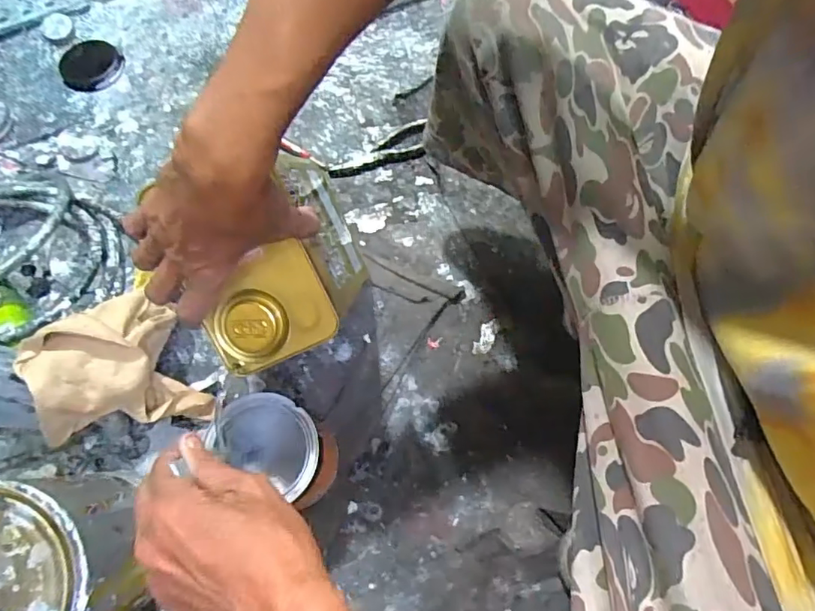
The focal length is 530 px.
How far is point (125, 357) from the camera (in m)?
0.514
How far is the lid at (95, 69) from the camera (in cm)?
78.9
